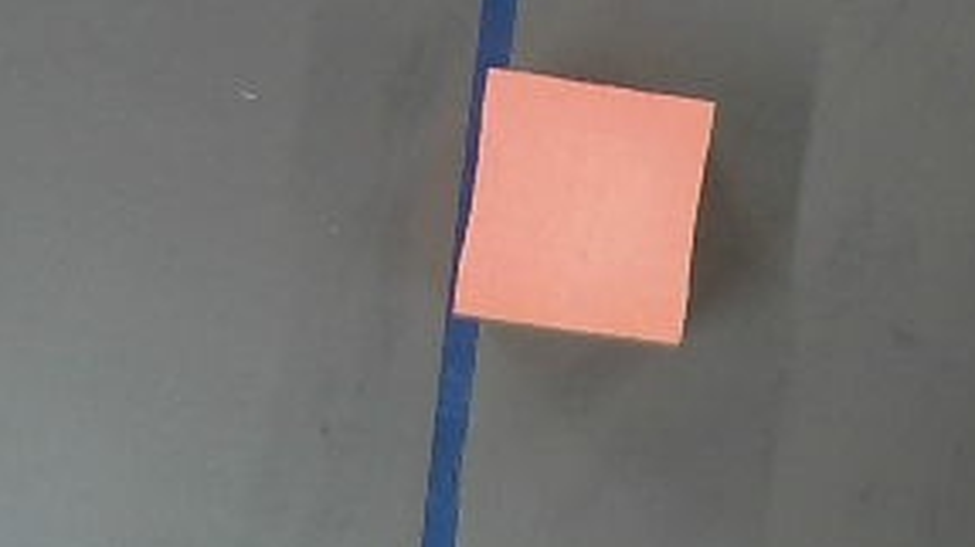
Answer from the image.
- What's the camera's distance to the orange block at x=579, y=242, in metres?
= 0.404
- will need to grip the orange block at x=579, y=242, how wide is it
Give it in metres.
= 0.057
